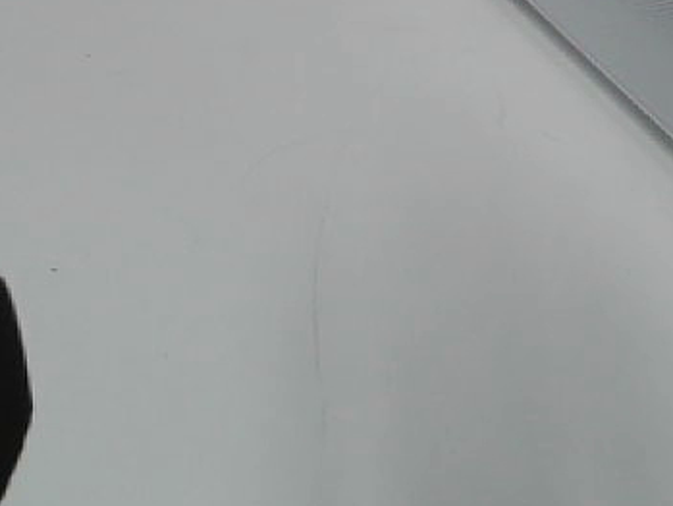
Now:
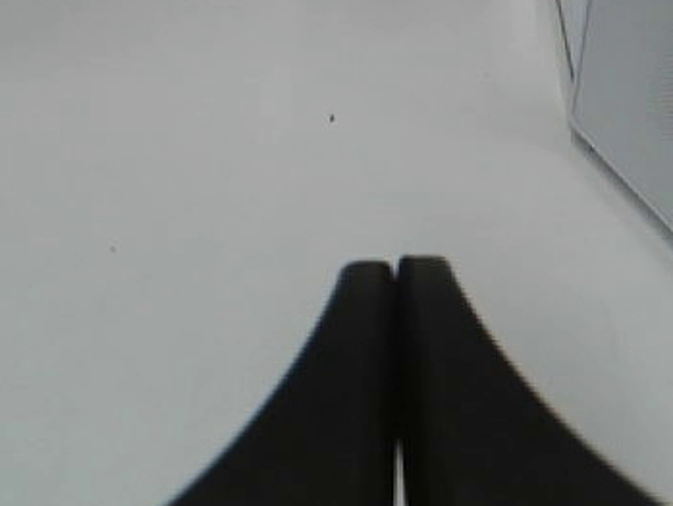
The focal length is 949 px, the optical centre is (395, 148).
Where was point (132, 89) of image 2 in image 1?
out of view
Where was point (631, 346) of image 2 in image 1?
[517, 108]
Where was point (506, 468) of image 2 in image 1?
on the gripper
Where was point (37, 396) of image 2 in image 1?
[32, 156]
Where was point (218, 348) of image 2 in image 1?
[182, 119]
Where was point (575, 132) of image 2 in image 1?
out of view
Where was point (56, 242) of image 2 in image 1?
[41, 48]
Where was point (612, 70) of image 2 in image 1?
out of view
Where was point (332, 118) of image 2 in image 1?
out of view
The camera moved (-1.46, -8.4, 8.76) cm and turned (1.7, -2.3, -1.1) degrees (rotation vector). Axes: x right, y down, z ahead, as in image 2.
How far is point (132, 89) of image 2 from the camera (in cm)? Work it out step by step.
Match in image 1: out of view, so can't triangulate
Estimated depth ≈ 49.7 cm
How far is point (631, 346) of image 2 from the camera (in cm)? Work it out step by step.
Match in image 1: (517, 108)
Lens distortion: small
Corrected for the turn = (517, 108) rotated by (-1.7, 2.3, 1.1) degrees = (556, 139)
Parallax in y = 139 - 346 = -207 px
Pixels from centre = 139 - 148 = -9 px
Depth = (focal length * move down - pixels from centre * move ahead) / parallax = (949 * (-8.4) - (-9) * 8.76) / (-207) = (-7971.6 - (-78.84)) / (-207) = -7892.76 / (-207) = 38.1 cm
